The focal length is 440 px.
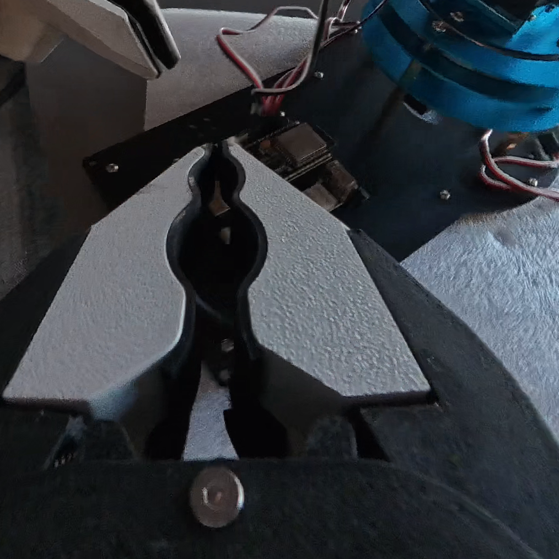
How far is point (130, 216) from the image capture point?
9.6 cm

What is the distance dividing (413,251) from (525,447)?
0.167 m

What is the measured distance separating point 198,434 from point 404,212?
14.4 cm

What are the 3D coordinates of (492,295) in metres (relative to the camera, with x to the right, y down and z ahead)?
(0.101, 0.003, 0.235)

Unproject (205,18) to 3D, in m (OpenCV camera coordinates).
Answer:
(-0.050, -0.178, 0.269)

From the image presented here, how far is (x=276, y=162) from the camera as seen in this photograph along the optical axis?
19.5cm

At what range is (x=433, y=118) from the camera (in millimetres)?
266

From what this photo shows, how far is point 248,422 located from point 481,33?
0.196 metres

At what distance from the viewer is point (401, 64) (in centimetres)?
20.4

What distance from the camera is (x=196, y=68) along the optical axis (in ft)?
0.827

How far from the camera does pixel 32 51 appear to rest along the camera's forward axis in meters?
0.169

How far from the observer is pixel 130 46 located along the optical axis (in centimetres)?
15.9

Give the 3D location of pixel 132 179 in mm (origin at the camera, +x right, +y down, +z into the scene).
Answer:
(-73, -51, 208)

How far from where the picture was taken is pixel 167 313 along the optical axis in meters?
0.078

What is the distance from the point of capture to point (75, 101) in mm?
230
